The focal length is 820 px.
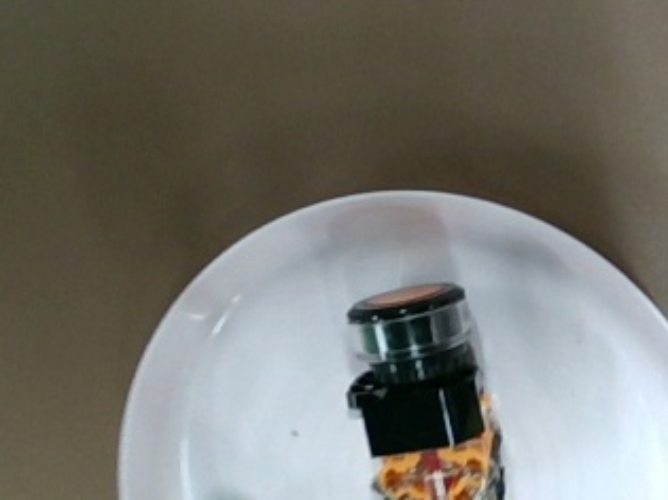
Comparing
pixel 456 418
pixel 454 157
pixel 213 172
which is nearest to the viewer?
pixel 456 418

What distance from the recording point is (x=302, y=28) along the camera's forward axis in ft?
0.841

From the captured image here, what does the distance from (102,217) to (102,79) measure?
1.77 inches

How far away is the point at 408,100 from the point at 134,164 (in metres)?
0.093

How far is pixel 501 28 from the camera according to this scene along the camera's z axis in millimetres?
239

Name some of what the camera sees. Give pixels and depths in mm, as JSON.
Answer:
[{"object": "plate", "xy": [596, 304], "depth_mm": 230}]

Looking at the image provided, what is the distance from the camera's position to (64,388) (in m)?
0.291

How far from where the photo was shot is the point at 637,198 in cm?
23.2

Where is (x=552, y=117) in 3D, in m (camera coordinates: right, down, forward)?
(0.065, -0.039, 0.237)

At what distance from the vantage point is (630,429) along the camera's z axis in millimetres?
231

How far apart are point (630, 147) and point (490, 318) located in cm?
6.5

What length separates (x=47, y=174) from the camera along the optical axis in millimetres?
286

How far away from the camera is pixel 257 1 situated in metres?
0.259

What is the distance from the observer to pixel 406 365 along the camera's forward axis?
0.225 m

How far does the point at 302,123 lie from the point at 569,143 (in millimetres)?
82

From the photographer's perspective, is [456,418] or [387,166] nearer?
[456,418]

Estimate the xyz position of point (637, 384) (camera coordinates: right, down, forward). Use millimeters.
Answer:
(88, 39, 229)

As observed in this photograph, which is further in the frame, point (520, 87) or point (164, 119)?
point (164, 119)
